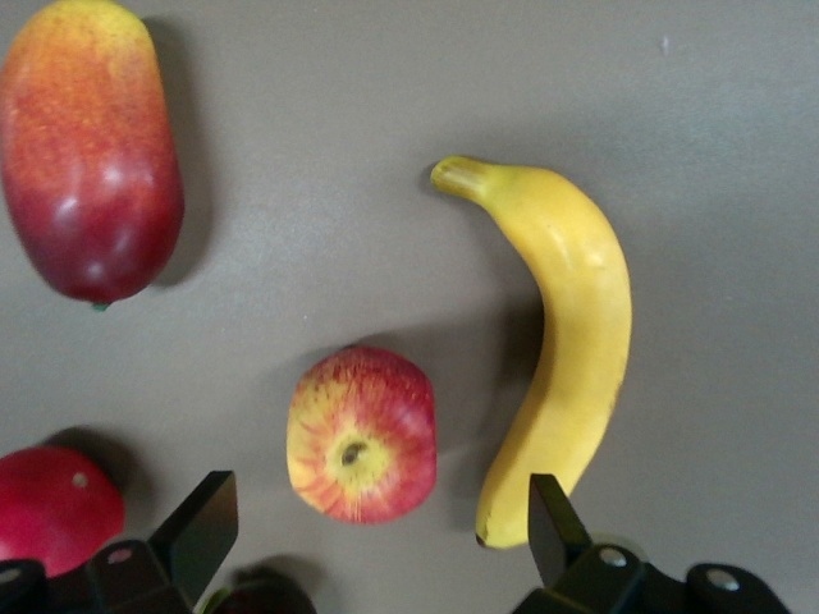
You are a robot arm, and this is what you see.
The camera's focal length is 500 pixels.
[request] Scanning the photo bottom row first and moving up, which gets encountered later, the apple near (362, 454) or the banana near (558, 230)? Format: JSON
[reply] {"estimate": "the banana"}
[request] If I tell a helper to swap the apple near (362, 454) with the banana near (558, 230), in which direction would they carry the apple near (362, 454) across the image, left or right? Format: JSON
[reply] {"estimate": "right"}
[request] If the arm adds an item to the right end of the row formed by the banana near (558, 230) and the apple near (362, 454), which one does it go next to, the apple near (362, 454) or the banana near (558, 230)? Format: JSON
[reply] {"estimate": "the banana"}
